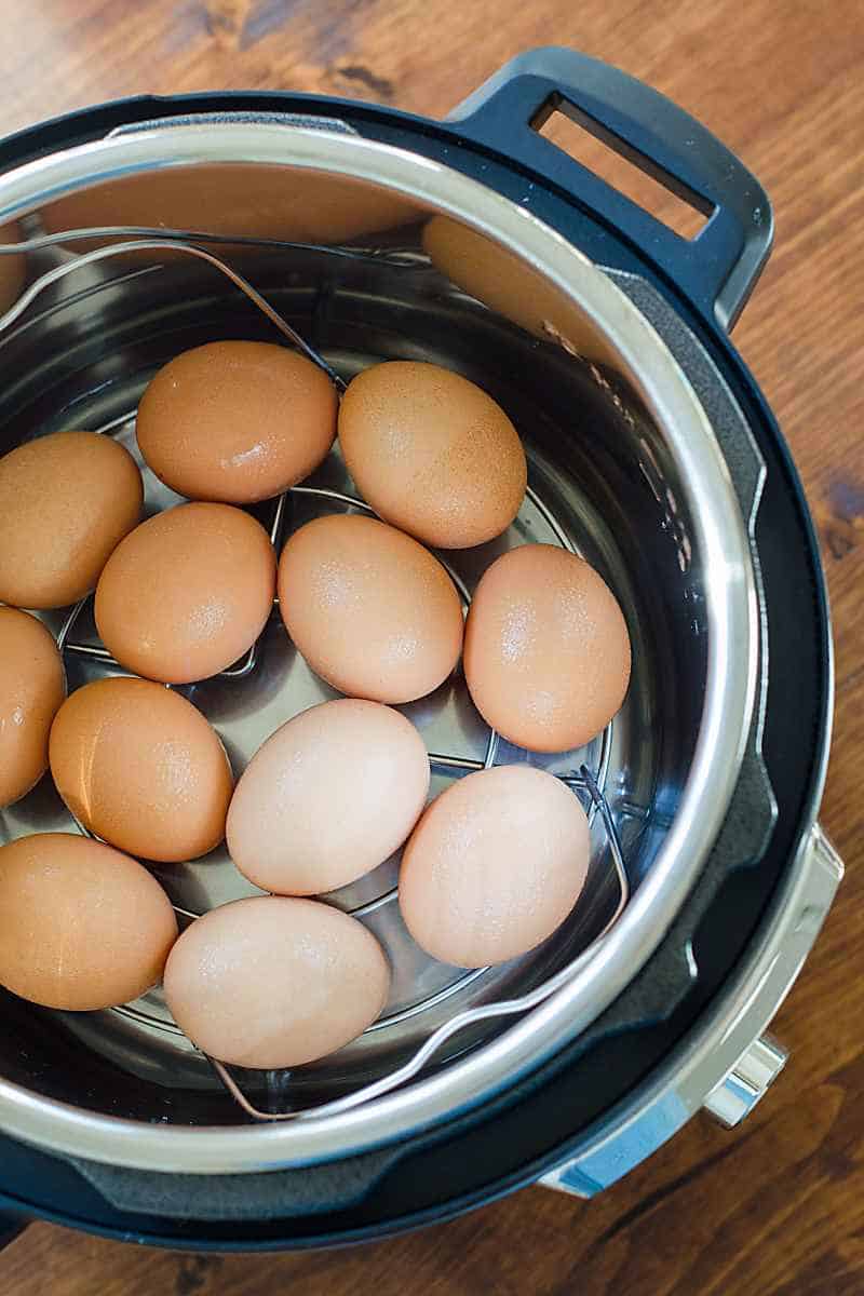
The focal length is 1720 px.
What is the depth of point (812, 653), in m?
0.434
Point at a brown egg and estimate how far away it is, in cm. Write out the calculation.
Location: (277, 981)
Edge pixels: (164, 986), (388, 973)
Apparent size = √((388 − 164)² + (986 − 973)²) = 224 px
Real size ≈ 6.0 cm
Distance from the camera = focal length × real size / apparent size = 1720 × 6.0 / 224 = 46.1 cm
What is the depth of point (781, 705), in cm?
43.3
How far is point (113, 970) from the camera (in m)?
0.466
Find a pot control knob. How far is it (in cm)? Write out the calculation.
Location: (746, 1081)
Edge pixels: (716, 1119), (778, 1043)
Apparent size = √((778 − 716)² + (1119 − 1043)²) = 98 px
Real size ≈ 2.5 cm
Distance from the camera = focal length × real size / apparent size = 1720 × 2.5 / 98 = 43.9 cm
